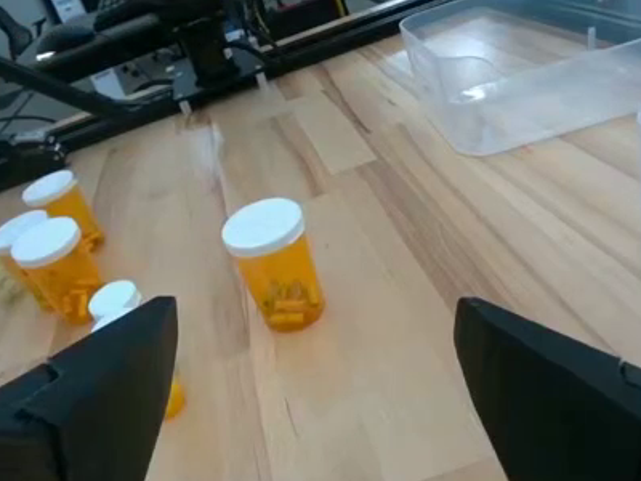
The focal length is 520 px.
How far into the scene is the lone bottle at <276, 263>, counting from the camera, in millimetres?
273
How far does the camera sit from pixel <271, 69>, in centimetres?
68.5
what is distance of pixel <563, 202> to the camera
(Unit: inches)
13.1
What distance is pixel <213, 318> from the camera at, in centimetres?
32.6
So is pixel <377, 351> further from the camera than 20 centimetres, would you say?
Yes
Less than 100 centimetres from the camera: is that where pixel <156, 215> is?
Yes
